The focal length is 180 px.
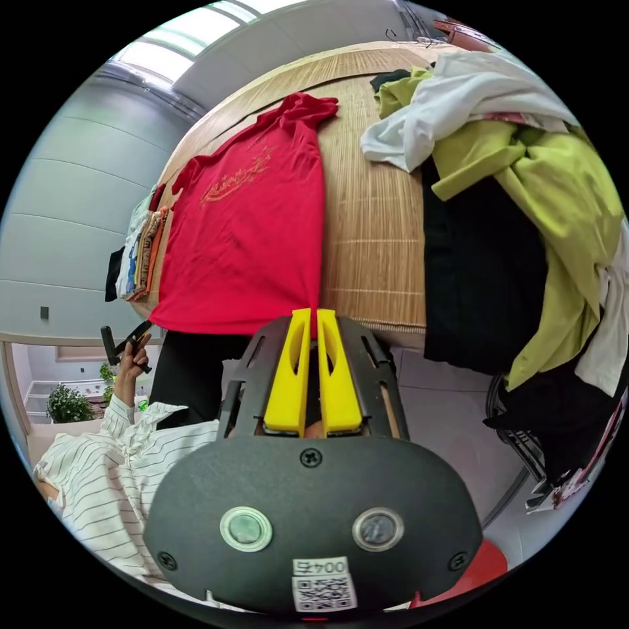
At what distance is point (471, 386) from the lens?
0.560 metres

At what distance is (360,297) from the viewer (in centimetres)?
22.6

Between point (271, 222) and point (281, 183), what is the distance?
9.3 cm

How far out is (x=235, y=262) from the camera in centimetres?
28.9

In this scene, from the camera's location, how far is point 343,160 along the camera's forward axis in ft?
0.811

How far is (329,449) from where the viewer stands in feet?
0.154

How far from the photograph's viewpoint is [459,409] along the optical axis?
0.570m

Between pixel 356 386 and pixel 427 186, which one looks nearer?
pixel 356 386

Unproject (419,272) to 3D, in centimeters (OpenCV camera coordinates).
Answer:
(12.3, -5.9, 19.7)

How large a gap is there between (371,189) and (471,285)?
0.193 m

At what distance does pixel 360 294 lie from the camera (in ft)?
0.741

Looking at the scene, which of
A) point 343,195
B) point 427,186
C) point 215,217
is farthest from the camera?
point 215,217

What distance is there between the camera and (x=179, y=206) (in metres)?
0.451

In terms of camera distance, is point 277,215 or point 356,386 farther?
point 277,215

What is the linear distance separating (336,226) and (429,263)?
5.46 inches

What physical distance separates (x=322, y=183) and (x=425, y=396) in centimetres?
79.4

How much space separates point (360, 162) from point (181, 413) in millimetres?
670

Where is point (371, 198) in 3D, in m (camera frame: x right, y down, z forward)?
(0.079, -0.178, 0.225)

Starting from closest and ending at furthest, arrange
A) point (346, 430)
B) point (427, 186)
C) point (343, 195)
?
point (346, 430), point (427, 186), point (343, 195)

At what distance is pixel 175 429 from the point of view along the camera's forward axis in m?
0.274

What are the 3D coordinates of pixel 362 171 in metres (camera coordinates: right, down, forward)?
(0.072, -0.240, 0.233)

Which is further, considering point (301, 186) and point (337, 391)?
point (301, 186)

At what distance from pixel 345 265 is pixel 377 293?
5.8 cm
